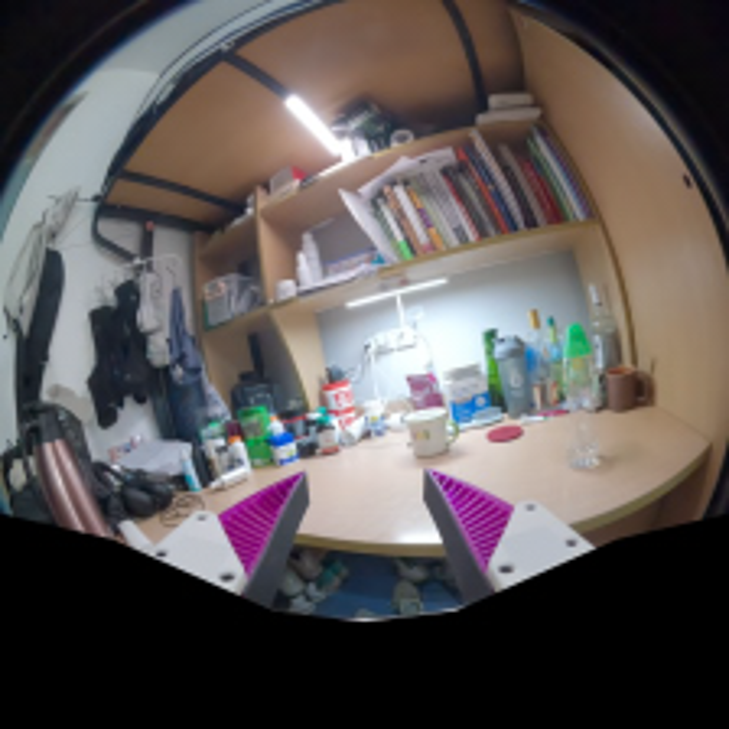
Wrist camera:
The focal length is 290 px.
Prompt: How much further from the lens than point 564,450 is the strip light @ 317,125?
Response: 0.149 metres

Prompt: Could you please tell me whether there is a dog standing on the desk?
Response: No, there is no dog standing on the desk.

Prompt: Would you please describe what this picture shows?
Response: A wide-angle view shows a two-fingered gripper with purple ridged pads facing a cluttered wooden desk, with shelves above it and clothes hanging on the left.

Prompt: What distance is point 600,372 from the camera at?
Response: 0.506 metres

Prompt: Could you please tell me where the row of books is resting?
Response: The row of books is resting on the wooden shelf above the desk.

